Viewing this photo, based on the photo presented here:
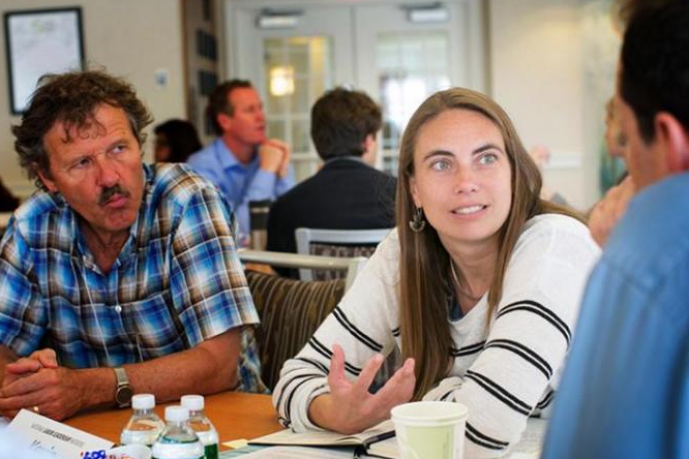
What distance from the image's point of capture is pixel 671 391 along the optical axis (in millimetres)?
637

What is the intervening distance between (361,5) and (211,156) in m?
3.23

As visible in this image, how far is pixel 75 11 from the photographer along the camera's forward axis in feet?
23.6

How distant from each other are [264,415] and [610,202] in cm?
86

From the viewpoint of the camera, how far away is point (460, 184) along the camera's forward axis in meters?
1.79

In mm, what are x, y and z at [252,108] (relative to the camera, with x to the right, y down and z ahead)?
(-503, -668, 5446)

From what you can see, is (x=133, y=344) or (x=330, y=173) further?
(x=330, y=173)

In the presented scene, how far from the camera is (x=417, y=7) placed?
317 inches

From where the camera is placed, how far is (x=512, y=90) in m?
7.85

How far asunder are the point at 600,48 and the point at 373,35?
1945mm

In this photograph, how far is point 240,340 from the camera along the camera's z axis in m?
2.13

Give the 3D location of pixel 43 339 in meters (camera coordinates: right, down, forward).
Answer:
(-0.69, 0.25, 2.28)

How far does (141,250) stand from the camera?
2.19 m

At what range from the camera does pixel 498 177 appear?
1792 mm

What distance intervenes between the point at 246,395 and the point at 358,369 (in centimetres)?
23

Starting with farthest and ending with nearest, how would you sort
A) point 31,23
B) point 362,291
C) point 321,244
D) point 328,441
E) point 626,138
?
point 31,23
point 321,244
point 362,291
point 328,441
point 626,138

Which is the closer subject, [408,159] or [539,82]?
[408,159]

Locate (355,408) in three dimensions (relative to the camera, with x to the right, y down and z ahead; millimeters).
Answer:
(16, 272, 1499)

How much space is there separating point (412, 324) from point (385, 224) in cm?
177

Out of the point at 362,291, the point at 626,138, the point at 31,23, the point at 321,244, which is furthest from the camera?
the point at 31,23

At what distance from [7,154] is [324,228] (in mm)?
4416

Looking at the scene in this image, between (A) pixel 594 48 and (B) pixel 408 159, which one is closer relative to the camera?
(B) pixel 408 159

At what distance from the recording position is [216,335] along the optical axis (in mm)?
2067
